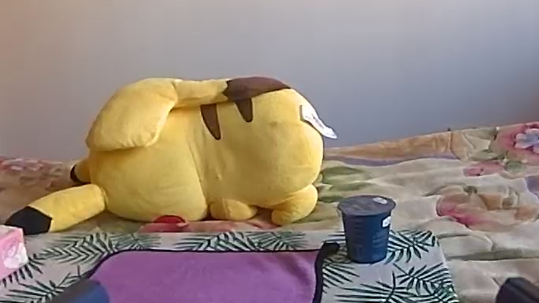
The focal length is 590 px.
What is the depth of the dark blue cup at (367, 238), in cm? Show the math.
Real span ≈ 8.0 cm
Edges: (367, 195), (367, 263)
Span in the image = 263 − 195 = 68 px
Depth = focal length × real span / span in the image = 590 × 8.0 / 68 = 69.4 cm
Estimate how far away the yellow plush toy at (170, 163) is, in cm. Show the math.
Real span ≈ 21.0 cm
Edges: (167, 79), (172, 214)
Span in the image = √((172 − 167)² + (214 − 79)²) = 135 px
Depth = focal length × real span / span in the image = 590 × 21.0 / 135 = 91.8 cm
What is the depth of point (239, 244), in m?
0.744
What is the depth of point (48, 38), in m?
1.906
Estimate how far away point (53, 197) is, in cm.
82.9
